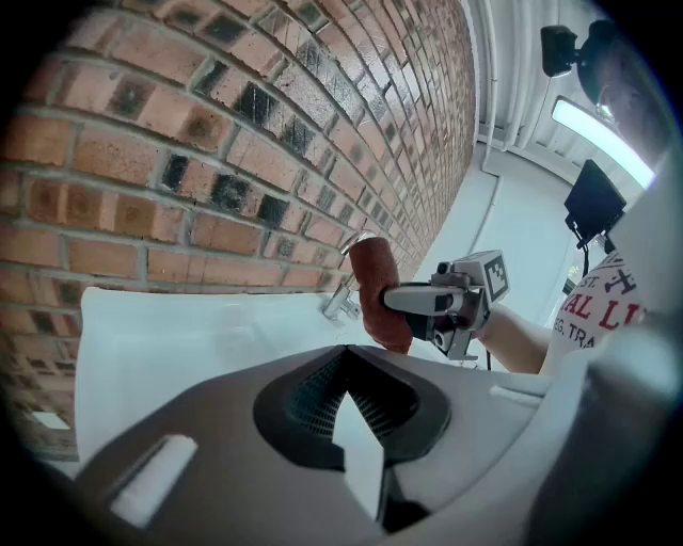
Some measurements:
<question>What is the distance between the camera and pixel <375, 175>? Tell me briefly.</question>
<answer>The camera is 37.6 cm from pixel <375, 175>.</answer>
<question>What is the distance between the camera and pixel <382, 169>? Tell me briefly.</question>
<answer>The camera is 38.3 cm from pixel <382, 169>.</answer>
<question>What is the distance between the camera and pixel <384, 185>? Tell me briefly.</question>
<answer>The camera is 42.8 cm from pixel <384, 185>.</answer>
<question>What is the distance between the camera and pixel <256, 131>? Tell me briefly.</question>
<answer>The camera is 15.9 cm from pixel <256, 131>.</answer>
<question>What is the distance between the camera and pixel <339, 124>? Tell me briefly.</question>
<answer>The camera is 23.1 cm from pixel <339, 124>.</answer>
<question>What is the distance between the camera and pixel <199, 285>? Tell me briefly.</question>
<answer>The camera is 20.8 cm from pixel <199, 285>.</answer>
<question>From the camera, how far is pixel <446, 247>? Tell me briefly.</question>
<answer>Its depth is about 147.4 cm.</answer>
<question>Tell me how far it is between pixel <382, 169> and pixel <384, 185>. Tell me briefly.</question>
<answer>The distance is about 5.2 cm.</answer>
